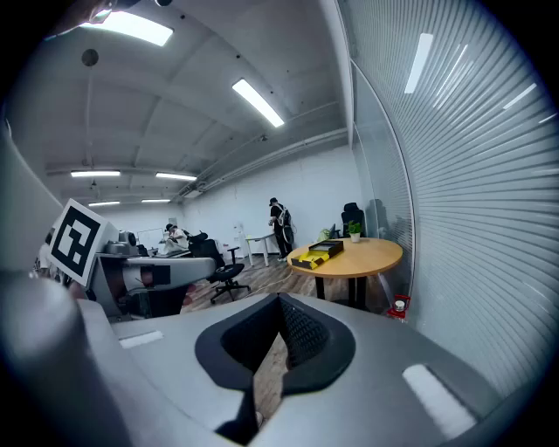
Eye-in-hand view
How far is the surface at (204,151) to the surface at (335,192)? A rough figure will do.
412 cm
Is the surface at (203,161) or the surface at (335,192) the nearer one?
The surface at (335,192)
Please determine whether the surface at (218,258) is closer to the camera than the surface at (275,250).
Yes
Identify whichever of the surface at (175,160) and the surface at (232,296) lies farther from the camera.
The surface at (175,160)
